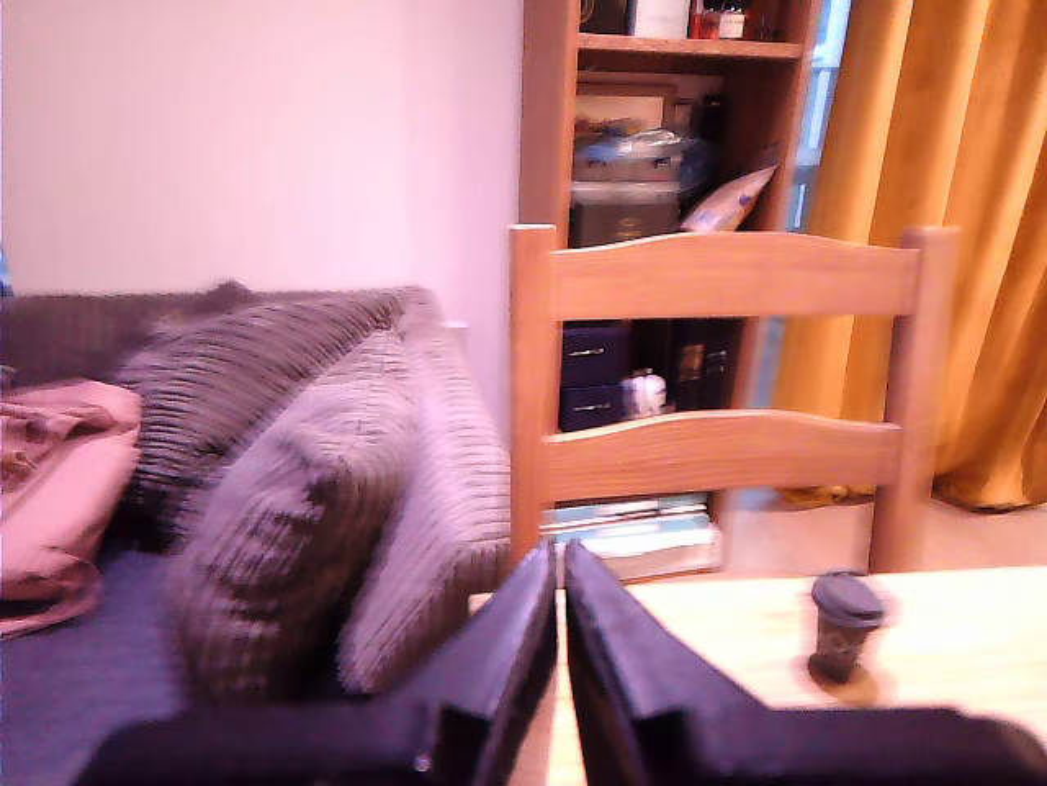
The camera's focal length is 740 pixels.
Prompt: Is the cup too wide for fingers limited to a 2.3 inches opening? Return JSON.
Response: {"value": false}

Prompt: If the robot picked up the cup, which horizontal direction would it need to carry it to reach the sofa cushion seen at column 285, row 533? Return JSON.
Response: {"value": "left"}

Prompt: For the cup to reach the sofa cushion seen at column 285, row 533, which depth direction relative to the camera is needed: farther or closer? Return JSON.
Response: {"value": "farther"}

